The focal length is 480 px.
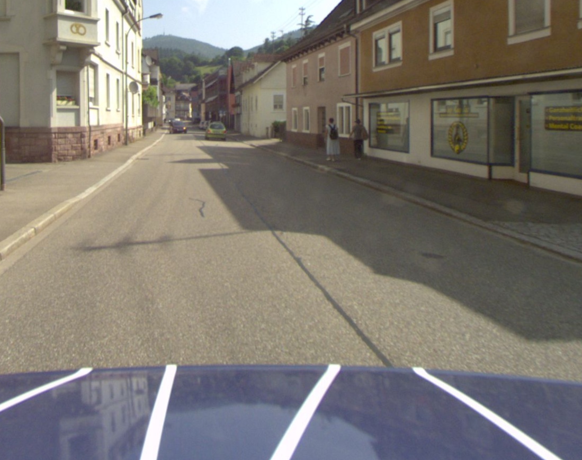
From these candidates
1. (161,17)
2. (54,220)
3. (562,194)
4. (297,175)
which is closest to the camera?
(54,220)

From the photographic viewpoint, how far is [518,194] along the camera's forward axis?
12.2 m

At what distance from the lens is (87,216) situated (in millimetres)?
8322

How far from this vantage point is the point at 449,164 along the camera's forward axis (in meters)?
14.8

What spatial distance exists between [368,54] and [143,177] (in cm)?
1041

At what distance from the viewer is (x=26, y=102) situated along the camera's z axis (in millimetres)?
15485

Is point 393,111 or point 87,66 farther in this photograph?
point 393,111

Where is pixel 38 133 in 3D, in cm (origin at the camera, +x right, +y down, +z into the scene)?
(-914, -329, 1575)

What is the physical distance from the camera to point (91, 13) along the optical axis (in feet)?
51.3

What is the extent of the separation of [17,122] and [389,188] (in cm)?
1293

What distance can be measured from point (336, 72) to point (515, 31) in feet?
38.5

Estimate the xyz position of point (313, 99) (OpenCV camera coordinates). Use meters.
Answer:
(1.10, -6.95, 26.07)

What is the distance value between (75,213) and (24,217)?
1371mm

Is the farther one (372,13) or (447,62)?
(372,13)

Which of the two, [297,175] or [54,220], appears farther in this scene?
[297,175]

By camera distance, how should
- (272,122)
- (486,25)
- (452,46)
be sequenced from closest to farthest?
(486,25), (452,46), (272,122)

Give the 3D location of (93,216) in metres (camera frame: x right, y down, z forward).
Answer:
(-3.57, -0.17, 8.32)

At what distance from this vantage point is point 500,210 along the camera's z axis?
417 inches

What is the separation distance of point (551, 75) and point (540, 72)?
0.30m

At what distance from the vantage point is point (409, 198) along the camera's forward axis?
461 inches

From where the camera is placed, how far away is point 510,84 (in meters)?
10.7

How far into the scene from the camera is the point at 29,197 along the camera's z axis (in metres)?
9.52

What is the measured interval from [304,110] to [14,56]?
16.8 m
